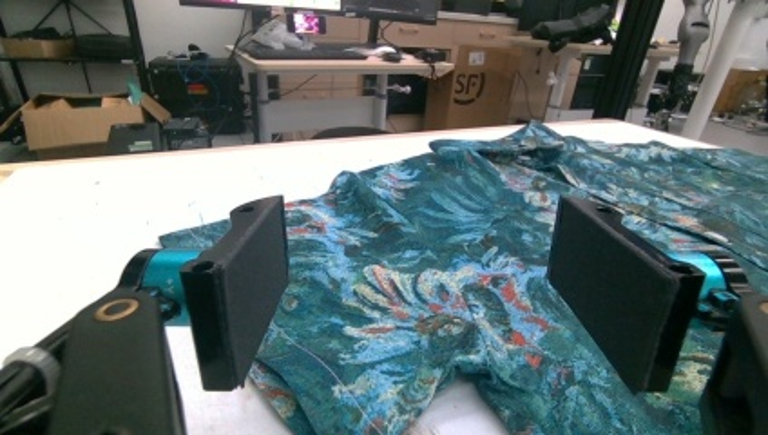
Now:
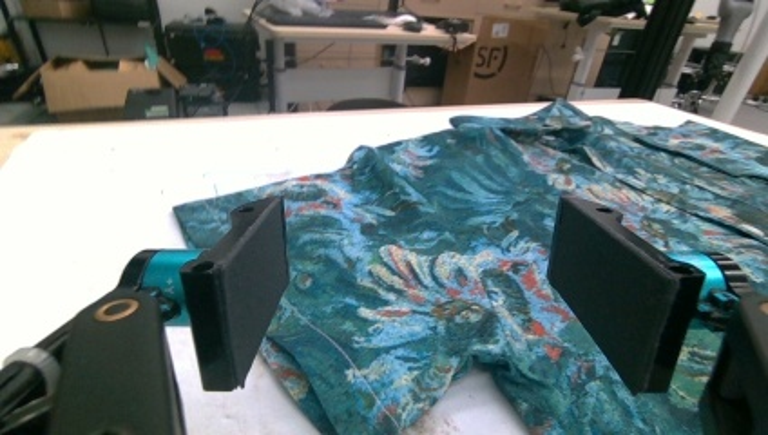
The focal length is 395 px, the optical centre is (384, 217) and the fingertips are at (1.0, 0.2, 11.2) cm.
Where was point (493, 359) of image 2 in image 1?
[475, 369]
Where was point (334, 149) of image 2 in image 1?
[317, 176]
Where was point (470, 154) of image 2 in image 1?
[449, 176]
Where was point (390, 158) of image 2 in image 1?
[372, 182]
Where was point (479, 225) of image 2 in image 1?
[459, 243]
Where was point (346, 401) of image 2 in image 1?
[333, 416]
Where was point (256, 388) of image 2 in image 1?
[243, 410]
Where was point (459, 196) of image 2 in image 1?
[439, 216]
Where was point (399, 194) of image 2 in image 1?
[381, 216]
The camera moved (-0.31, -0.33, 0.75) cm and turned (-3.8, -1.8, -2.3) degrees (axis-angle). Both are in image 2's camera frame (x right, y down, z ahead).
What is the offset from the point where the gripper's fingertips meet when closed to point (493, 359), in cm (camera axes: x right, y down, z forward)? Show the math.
In image 1: (475, 369)
Lens distortion: small
Without the rotation = (475, 369) rotated by (3.8, 1.8, 2.3) degrees = (480, 344)
Parallax in y = 344 - 359 = -15 px
Pixels from centre = 344 - 217 = 127 px
Depth = (focal length * move down - pixels from centre * move ahead) / parallax = (395 * (-0.33) - 127 * 0.75) / (-15) = (-130.35 - 95.25) / (-15) = -225.6 / (-15) = 15.0 cm
Right of the camera = (x - centre x) * depth / focal length = (493 - 384) * 15.0 / 395 = 4.1 cm
Down from the camera = (y - centre y) * depth / focal length = (359 - 217) * 15.0 / 395 = 5.4 cm
From the fingertips = (right, down, depth) - fingertips = (4.1, 5.4, 15.0) - (1.0, 0.2, 11.2) = (3.1, 5.2, 3.8) cm
Between the fingers? no
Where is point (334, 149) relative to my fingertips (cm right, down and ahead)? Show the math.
In image 1: (317, 176)
Lens distortion: small
Without the rotation = (317, 176) rotated by (3.8, 1.8, 2.3) degrees = (331, 147)
Parallax in x = 331 - 334 = -3 px, too small to triangulate
Depth by eye ≈ 34.4 cm
Right of the camera = (x - centre x) * depth / focal length = (334 - 384) * 34.4 / 395 = -4.4 cm
Down from the camera = (y - centre y) * depth / focal length = (149 - 217) * 34.4 / 395 = -5.9 cm
From the fingertips = (right, down, depth) - fingertips = (-4.4, -5.9, 34.4) - (1.0, 0.2, 11.2) = (-5.4, -6.1, 23.2) cm
Between the fingers? no
